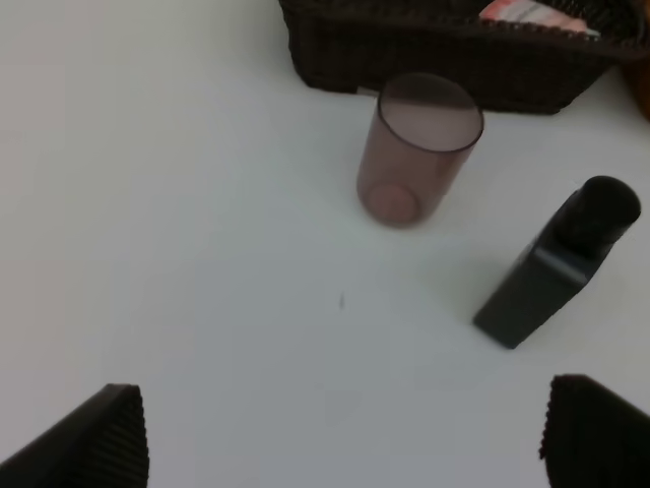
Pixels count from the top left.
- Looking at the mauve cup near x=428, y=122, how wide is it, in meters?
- Approx. 0.062 meters
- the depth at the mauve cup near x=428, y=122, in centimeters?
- Approx. 38.5 centimeters
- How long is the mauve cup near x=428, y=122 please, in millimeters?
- Approx. 106 millimeters
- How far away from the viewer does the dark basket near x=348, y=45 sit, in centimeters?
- Approx. 45.4 centimeters
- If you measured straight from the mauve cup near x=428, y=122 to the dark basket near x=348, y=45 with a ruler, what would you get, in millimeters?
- Approx. 109 millimeters
